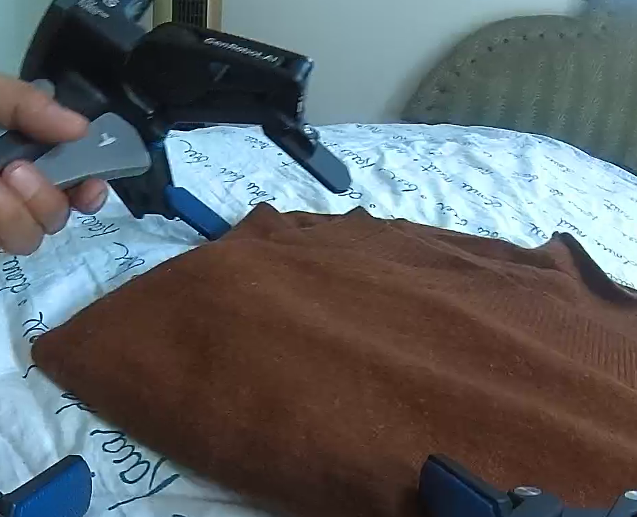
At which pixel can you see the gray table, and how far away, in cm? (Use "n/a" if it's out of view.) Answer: n/a
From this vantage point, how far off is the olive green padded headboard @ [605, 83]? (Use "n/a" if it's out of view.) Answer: about 101.9 cm
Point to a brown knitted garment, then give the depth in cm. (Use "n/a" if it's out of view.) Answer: [401, 362], 20.5 cm
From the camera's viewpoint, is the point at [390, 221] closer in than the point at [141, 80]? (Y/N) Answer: N
